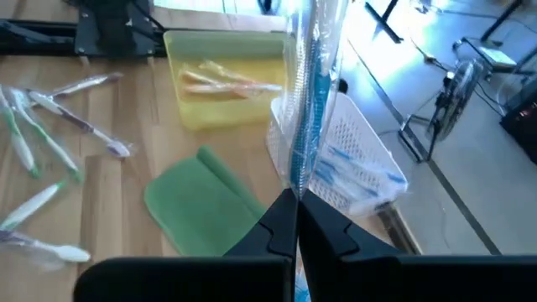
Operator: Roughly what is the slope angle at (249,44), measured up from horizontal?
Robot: 63°
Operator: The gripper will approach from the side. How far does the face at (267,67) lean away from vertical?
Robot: 90°
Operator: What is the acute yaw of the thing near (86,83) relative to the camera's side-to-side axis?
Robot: 45°
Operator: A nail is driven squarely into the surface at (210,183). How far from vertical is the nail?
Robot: 9°
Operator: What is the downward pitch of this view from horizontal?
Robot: 52°
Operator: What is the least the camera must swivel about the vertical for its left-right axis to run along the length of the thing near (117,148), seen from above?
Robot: 28°
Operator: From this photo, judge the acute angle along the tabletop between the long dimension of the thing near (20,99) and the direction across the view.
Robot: 45°
